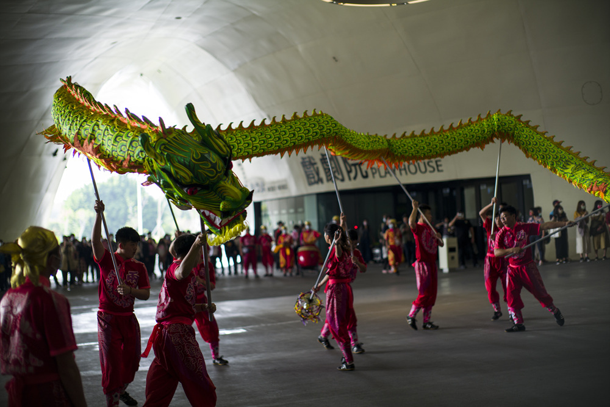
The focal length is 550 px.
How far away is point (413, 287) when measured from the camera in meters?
13.0

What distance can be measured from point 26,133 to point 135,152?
17.1 m

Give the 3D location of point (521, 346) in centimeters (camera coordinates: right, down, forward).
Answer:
(251, 166, 643)

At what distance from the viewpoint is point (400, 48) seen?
16016 millimetres

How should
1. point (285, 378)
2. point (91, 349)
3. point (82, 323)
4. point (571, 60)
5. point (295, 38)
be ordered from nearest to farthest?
1. point (285, 378)
2. point (91, 349)
3. point (82, 323)
4. point (571, 60)
5. point (295, 38)

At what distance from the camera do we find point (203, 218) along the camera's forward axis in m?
3.53

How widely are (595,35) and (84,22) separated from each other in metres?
12.8

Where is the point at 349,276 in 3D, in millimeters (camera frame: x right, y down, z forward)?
(510, 833, 6293)

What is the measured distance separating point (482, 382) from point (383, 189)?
52.3ft

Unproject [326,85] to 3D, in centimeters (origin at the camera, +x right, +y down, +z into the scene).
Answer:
(73, -399, 1866)

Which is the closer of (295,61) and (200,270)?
(200,270)

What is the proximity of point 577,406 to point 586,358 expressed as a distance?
1.60 metres

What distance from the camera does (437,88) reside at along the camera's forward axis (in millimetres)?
16312

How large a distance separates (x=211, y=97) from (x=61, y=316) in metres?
21.6

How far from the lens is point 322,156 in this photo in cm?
2036

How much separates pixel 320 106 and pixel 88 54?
7.72 metres

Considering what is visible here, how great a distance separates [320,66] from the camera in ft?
59.6

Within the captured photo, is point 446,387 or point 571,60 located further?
point 571,60

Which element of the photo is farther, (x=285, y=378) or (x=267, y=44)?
(x=267, y=44)

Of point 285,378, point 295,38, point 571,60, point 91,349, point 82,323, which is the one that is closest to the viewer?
point 285,378

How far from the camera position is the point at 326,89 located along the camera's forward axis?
1880cm

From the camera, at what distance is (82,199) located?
57.4 meters

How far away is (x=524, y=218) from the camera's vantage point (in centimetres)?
1586
